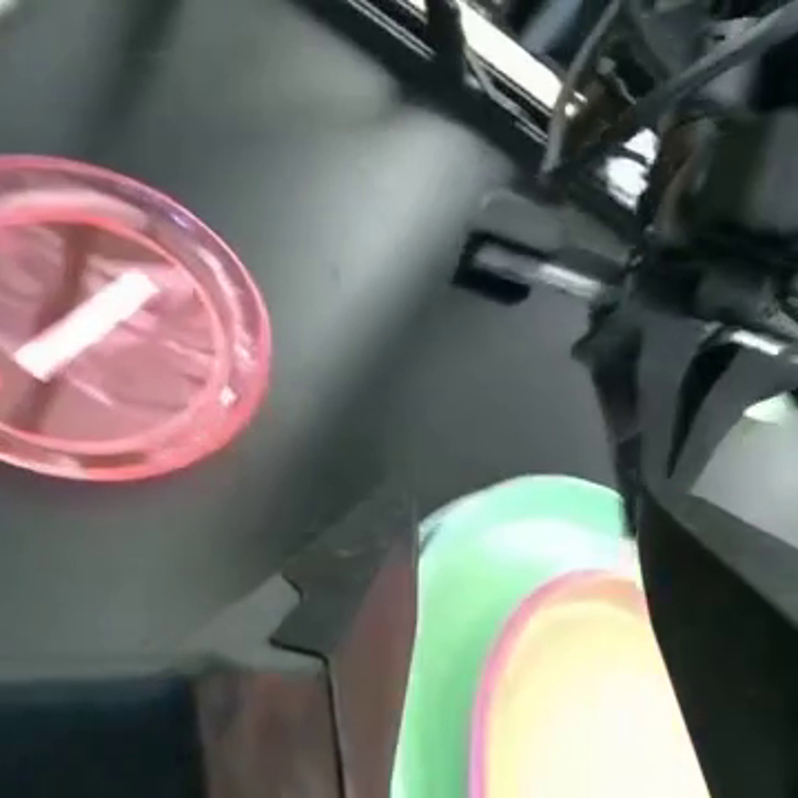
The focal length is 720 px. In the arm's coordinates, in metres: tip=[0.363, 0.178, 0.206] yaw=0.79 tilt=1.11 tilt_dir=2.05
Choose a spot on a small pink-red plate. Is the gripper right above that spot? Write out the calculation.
Small pink-red plate: pixel (56, 311)
Spot straight below the gripper: (179, 765)
Error right in the image: about -0.090 m
Error up in the image: about 0.158 m
Image right, in the arm's axes = (cos(yaw), sin(yaw)) = (cos(0.79), sin(0.79)) = (0.704, 0.710)
Image up, in the arm's axes = (-sin(yaw), cos(yaw)) = (-0.710, 0.704)
Move = error right * image right + error up * image up = -0.090 * (0.704, 0.710) + 0.158 * (-0.710, 0.704) = (-0.176, 0.047) m
Goal = tip + move = (0.363, 0.178) + (-0.176, 0.047) = (0.187, 0.225) m
Distance to move = sqrt((-0.176)^2 + 0.047^2) = 0.182 m
Lined up (within 0.02 m)? 0.182 >= 0.02, so no
